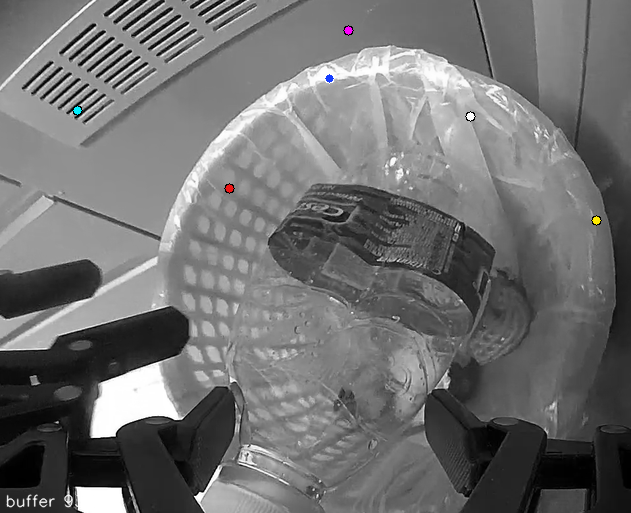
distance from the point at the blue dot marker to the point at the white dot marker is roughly 8.0 centimeters
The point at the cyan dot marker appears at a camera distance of 28.7 centimeters.
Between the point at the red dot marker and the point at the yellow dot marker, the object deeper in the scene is the point at the red dot marker.
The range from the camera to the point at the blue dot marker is 26.3 centimeters.
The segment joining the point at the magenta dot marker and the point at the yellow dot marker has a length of 19.4 centimeters.
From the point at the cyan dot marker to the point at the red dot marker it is 11.6 centimeters.
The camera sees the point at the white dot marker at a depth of 23.9 centimeters.
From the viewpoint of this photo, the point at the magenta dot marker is 29.4 centimeters away.
